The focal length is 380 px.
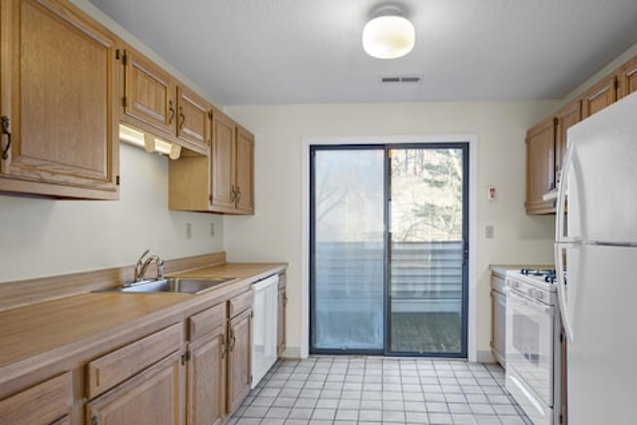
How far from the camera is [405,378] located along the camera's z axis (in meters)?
3.05

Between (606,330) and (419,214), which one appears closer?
(606,330)

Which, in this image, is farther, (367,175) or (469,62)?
(367,175)

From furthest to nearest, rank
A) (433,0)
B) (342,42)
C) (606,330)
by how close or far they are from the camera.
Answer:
(342,42)
(433,0)
(606,330)

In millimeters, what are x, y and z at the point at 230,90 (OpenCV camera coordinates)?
(-748, -1064, 3486)

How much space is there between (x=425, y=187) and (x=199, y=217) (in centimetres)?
210

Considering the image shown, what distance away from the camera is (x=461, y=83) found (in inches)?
121

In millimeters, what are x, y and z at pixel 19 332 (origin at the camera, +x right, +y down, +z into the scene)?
(-961, 393, 1335)

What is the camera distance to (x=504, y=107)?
3.44 meters

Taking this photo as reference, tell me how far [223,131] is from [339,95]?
109 centimetres

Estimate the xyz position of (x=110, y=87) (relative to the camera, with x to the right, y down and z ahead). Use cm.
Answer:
(-93, -56, 187)

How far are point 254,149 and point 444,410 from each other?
282cm

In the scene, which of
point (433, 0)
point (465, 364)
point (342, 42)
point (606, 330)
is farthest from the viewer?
point (465, 364)

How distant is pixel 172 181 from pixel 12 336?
180 centimetres

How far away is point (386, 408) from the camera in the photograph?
2546 mm

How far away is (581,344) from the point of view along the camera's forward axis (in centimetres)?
137

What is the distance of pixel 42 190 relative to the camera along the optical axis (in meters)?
1.55

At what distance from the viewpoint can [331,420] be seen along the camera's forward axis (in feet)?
7.93

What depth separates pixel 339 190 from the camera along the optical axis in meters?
3.79

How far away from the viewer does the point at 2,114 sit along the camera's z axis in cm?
137

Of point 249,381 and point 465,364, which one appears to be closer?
point 249,381

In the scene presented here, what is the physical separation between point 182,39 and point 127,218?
120cm

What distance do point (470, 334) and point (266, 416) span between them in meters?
2.01
